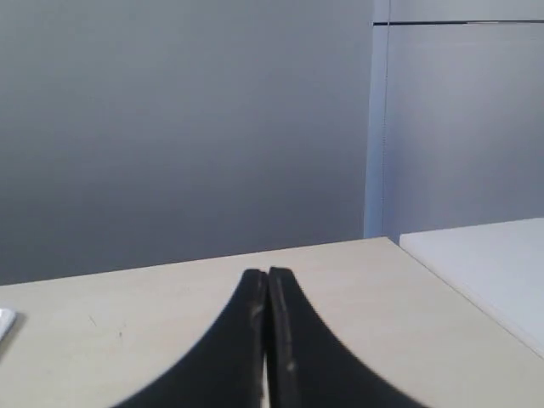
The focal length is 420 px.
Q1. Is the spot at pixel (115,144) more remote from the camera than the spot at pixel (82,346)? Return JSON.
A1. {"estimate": true}

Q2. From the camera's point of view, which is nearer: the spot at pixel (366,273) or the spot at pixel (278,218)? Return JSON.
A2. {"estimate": "spot at pixel (366,273)"}

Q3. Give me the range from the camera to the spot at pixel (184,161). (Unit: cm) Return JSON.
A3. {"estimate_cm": 89.1}

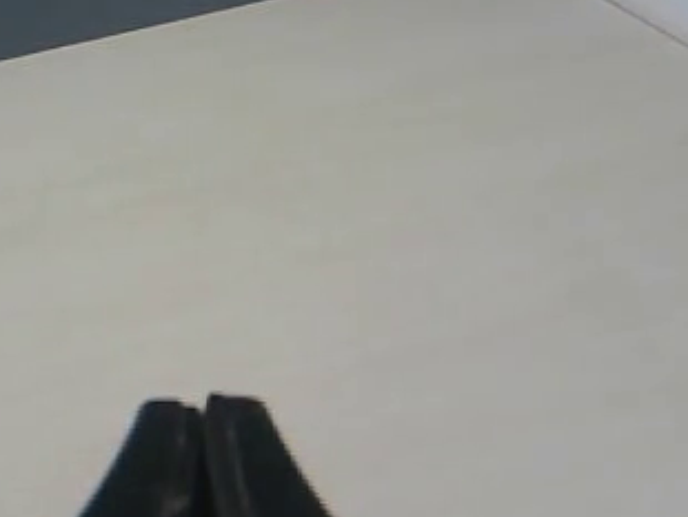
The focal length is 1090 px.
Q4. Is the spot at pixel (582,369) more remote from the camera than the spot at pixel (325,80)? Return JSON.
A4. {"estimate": false}

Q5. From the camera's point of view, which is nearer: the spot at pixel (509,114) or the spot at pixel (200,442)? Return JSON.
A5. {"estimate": "spot at pixel (200,442)"}

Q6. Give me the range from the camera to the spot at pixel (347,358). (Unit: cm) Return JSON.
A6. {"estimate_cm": 41.5}

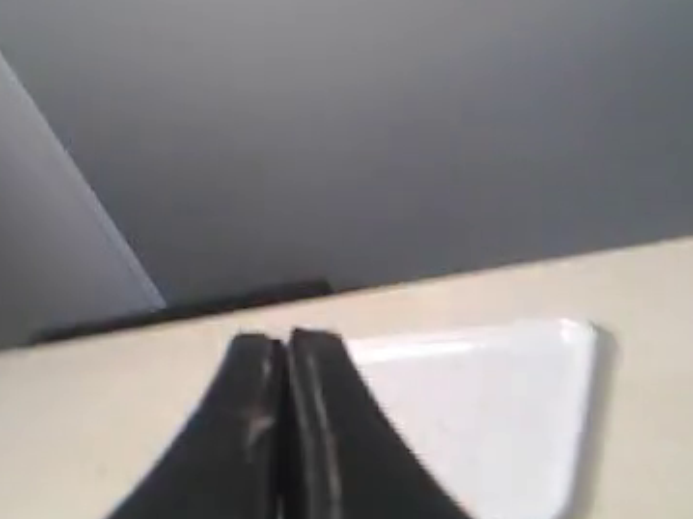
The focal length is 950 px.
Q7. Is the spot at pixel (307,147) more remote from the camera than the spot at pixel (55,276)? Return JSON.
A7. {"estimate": false}

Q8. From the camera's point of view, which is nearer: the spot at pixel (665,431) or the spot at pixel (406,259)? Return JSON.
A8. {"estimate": "spot at pixel (665,431)"}

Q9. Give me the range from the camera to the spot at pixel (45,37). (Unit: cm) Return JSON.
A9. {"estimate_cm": 119.2}

